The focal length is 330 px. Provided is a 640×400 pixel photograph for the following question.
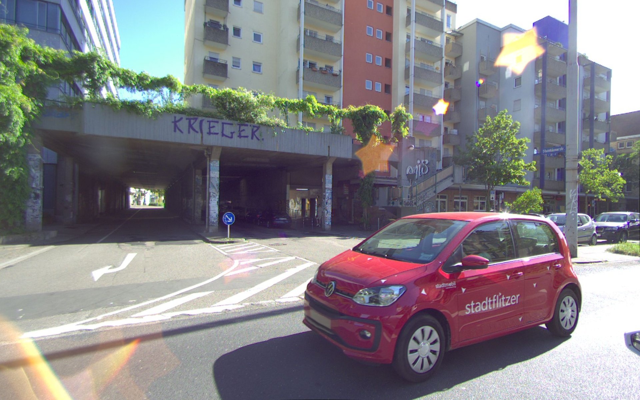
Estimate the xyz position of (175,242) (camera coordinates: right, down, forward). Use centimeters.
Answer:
(-641, 168, 1435)

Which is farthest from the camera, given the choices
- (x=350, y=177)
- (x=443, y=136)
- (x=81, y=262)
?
(x=443, y=136)

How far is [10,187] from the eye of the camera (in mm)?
13881

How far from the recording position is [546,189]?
38698mm

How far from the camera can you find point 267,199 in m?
33.7

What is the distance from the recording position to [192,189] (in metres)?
26.1

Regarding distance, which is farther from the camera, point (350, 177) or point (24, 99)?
point (350, 177)

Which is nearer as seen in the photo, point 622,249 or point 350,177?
point 622,249

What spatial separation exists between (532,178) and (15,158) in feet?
150

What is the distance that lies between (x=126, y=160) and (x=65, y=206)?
279 inches

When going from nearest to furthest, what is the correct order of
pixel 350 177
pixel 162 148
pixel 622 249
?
pixel 622 249, pixel 162 148, pixel 350 177

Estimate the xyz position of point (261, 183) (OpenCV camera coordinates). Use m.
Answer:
(-6.53, -1.97, 35.42)

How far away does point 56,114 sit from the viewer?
51.0 feet

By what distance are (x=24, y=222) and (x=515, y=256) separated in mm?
20051

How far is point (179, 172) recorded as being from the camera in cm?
3758

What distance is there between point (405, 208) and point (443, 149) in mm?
21580

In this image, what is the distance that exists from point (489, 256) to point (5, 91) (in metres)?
17.8

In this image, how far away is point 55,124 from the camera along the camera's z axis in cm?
1558

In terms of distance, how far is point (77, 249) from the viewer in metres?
11.9

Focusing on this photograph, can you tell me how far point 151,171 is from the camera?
39194mm

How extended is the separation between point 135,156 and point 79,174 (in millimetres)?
4947

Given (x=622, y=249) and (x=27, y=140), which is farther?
(x=27, y=140)

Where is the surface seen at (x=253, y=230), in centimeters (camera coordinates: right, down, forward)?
(-443, 173, 2104)
